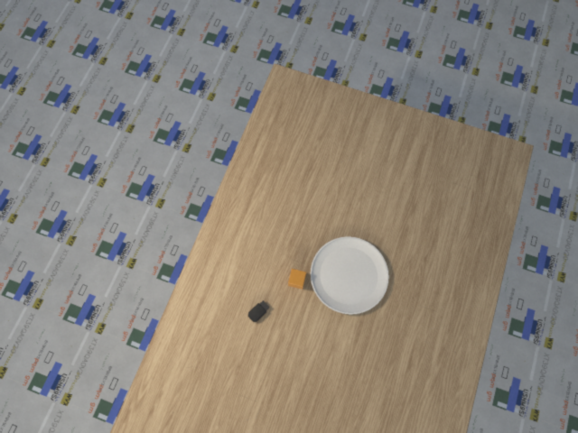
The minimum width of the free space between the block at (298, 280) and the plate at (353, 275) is 8 millimetres.
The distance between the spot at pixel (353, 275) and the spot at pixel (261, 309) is 192 millimetres.
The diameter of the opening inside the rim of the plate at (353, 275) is 147 millimetres.
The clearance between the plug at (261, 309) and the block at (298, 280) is 55 millimetres.
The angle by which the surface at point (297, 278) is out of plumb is 90 deg.
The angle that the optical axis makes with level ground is 72 deg.
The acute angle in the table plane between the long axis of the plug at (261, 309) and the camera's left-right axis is 43 deg.
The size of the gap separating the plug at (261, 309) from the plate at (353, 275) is 91 millimetres.
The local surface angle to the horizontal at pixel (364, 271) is 0 deg.
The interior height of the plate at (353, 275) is 9 millimetres.
